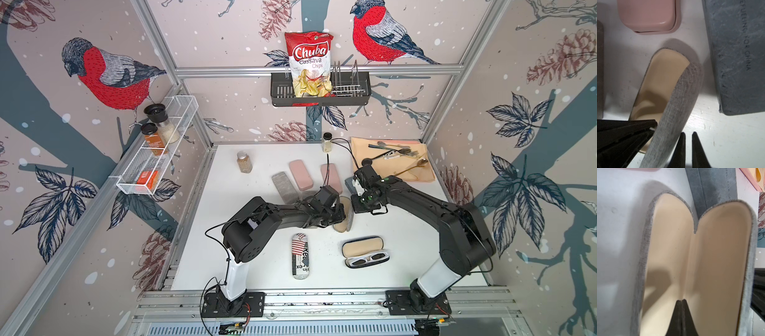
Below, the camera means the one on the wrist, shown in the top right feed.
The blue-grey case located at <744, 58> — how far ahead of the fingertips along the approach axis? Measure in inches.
Approximately 1.5 in.
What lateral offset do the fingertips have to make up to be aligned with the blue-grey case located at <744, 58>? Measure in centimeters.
Best guess: 6.0 cm to the right.
